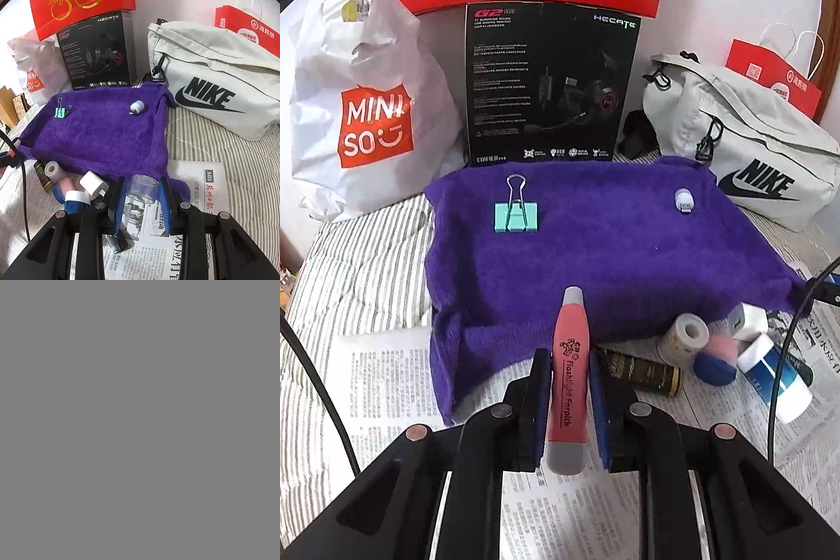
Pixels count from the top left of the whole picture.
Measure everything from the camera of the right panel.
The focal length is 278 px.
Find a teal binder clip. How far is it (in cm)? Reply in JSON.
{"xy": [515, 211], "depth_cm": 25.8}
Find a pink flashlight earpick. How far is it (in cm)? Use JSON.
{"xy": [568, 378], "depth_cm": 11.0}
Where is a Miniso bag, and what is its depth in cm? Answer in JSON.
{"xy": [369, 122], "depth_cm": 18.0}
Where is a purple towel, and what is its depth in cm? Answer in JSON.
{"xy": [596, 252], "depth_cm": 25.5}
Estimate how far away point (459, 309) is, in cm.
17.0
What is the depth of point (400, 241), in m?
0.251
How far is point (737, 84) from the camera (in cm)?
24.8
